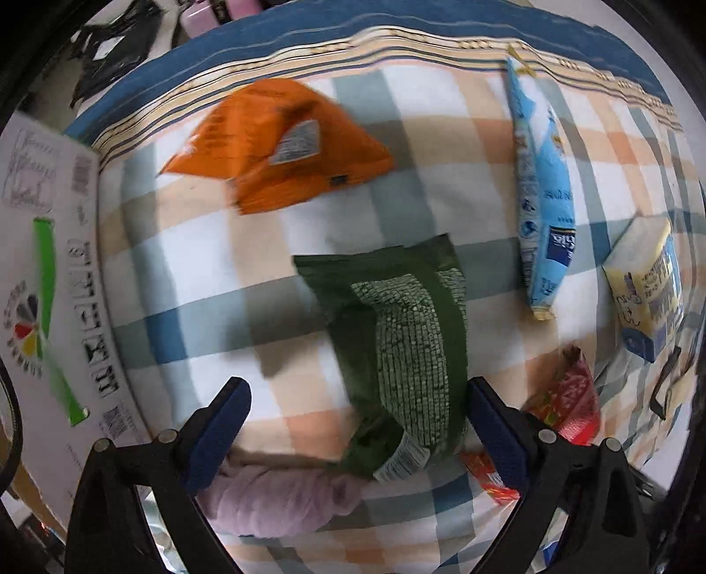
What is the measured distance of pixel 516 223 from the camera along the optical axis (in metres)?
0.12

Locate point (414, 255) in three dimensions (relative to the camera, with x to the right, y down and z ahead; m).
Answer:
(0.024, -0.019, 0.109)

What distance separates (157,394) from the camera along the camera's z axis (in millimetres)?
126

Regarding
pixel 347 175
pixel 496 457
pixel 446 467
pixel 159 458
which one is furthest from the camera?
pixel 446 467

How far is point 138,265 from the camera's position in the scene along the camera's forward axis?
12.1 centimetres

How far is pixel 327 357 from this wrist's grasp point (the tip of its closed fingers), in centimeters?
1.6

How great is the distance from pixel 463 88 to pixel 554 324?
0.15 meters

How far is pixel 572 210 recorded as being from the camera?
0.11m

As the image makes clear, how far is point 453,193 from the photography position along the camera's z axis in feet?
0.39

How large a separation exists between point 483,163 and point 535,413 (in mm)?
146

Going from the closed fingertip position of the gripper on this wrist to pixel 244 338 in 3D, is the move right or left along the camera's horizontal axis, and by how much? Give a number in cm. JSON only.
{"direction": "left", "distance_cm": 5.4}

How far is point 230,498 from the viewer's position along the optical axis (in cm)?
9.8

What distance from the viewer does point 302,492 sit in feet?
0.36

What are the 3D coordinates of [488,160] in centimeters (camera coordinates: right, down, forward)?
(7.1, -7.5, 11.8)

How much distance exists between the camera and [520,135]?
11.4 centimetres

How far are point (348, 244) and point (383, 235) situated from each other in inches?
0.66

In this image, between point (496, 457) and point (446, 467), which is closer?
point (496, 457)

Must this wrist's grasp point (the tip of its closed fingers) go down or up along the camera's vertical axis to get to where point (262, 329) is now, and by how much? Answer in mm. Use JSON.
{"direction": "up", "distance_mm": 21}

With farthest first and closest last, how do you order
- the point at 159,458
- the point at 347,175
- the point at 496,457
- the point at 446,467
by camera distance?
the point at 446,467 → the point at 347,175 → the point at 496,457 → the point at 159,458

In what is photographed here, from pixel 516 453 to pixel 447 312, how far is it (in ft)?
0.19

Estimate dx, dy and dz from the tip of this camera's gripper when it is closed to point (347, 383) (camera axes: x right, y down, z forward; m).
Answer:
(-0.004, 0.004, -0.008)

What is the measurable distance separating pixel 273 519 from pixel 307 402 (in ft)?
0.22

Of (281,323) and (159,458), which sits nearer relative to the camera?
(159,458)

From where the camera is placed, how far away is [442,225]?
122 mm

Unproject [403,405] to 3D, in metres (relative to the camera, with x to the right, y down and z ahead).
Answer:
(0.018, 0.040, 0.097)
